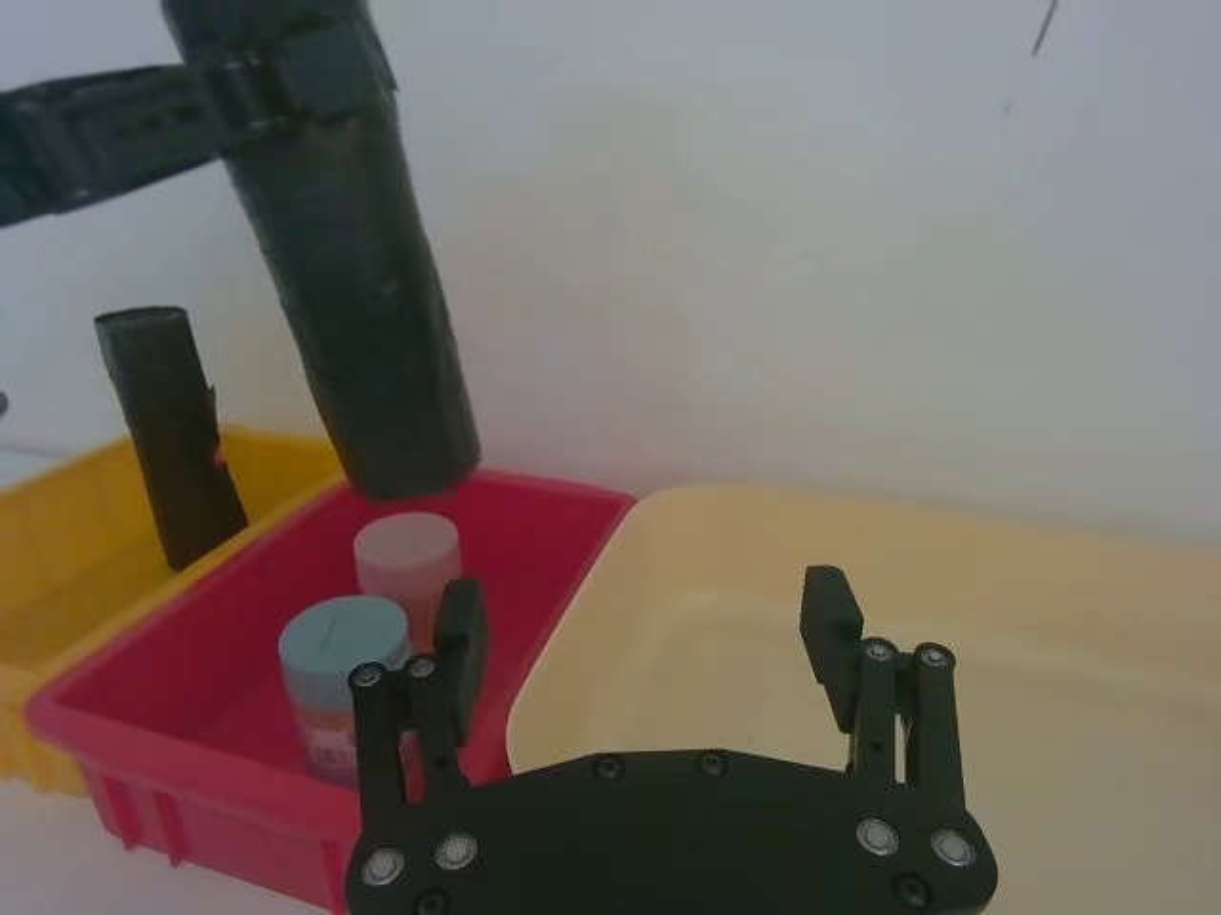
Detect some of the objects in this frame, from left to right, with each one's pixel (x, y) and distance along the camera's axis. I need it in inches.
- yellow plastic bin: [82, 561], 18.7 in
- red plastic bin: [182, 731], 13.4 in
- jar with blue lid: [327, 641], 11.4 in
- beige plastic bin: [1090, 675], 15.6 in

